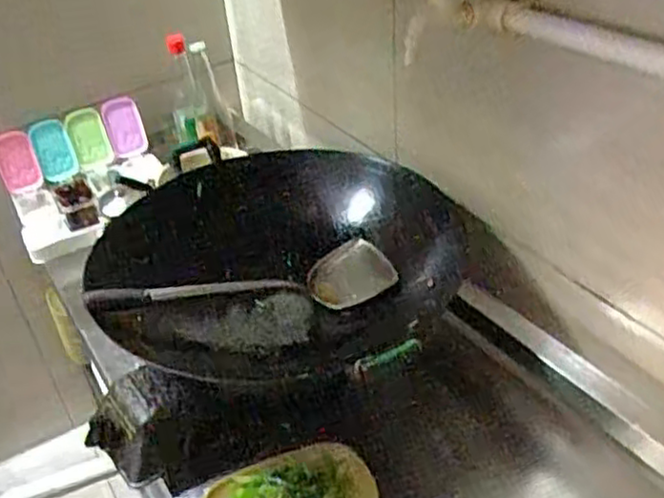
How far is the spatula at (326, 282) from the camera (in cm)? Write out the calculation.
Opposite edges: (89, 306), (380, 251)
True span ≈ 37.8 cm
Span in the image = sqrt((380 - 89)^2 + (306 - 251)^2) = 296 px
Focal length ≈ 720 px
Depth = focal length * true span / span in the image = 720 * 37.8 / 296 = 91.9 cm
